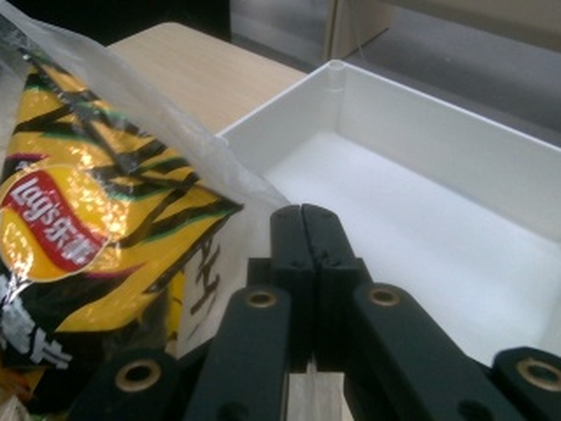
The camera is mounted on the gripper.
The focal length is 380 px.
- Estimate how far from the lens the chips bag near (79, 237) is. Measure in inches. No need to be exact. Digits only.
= 7
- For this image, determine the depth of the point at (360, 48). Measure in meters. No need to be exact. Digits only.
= 1.85
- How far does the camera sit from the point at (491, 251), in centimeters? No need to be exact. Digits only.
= 34
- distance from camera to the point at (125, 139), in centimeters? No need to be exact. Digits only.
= 19
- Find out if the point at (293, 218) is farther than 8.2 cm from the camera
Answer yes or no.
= Yes.
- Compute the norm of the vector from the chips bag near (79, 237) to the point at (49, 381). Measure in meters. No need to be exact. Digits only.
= 0.07
